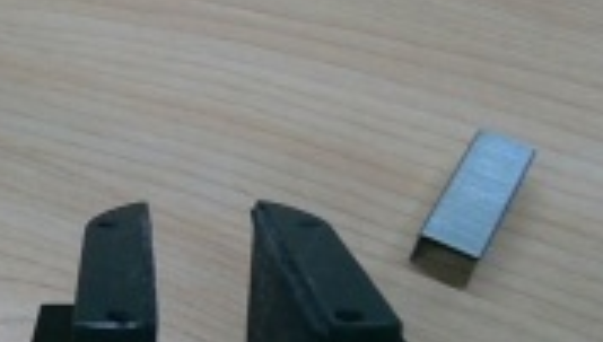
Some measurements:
[INFO] pixel (211, 275) depth: 15.6 centimeters.
[INFO] farther object (pixel (164, 319) | pixel (360, 143)): Pixel (360, 143).
[INFO] farther object (pixel (86, 113) | pixel (428, 272)): Pixel (86, 113).
[INFO] pixel (418, 150) depth: 18.6 centimeters.
[INFO] straight-line distance pixel (428, 272) to pixel (360, 143): 3.9 centimeters.
[INFO] pixel (62, 137) depth value: 18.0 centimeters.
[INFO] spatial distance pixel (418, 150) to pixel (62, 137): 8.7 centimeters.
